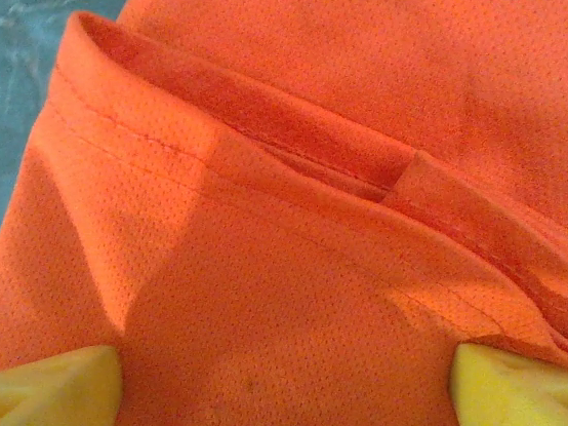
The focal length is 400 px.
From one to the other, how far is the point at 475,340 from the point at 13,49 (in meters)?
0.141

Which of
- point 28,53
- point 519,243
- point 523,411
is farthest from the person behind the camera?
point 28,53

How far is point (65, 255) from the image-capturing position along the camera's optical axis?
0.311ft

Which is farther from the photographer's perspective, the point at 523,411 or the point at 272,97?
the point at 272,97

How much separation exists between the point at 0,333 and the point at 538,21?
14.7 centimetres

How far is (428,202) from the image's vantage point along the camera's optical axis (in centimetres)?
9.2

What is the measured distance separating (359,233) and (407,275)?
0.014 m

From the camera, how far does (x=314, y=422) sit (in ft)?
0.296

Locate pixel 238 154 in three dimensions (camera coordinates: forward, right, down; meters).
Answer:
(0.089, -0.010, -0.013)

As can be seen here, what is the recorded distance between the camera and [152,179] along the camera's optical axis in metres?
0.091

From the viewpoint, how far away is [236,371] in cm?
9.1

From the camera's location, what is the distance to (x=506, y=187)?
3.71 inches

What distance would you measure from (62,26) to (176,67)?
4.1 centimetres

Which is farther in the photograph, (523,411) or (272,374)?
(272,374)

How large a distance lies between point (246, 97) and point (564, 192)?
3.09 inches

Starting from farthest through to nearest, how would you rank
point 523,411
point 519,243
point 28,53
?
point 28,53 → point 519,243 → point 523,411

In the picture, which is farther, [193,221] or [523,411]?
[193,221]

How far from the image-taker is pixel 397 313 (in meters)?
0.090

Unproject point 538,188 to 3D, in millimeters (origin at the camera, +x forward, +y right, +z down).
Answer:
(94, 60, -6)

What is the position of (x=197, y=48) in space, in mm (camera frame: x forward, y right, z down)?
(99, -22, -41)

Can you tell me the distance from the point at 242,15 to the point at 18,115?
0.068m

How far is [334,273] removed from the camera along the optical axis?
0.300ft

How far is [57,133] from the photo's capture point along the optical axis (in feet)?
0.311
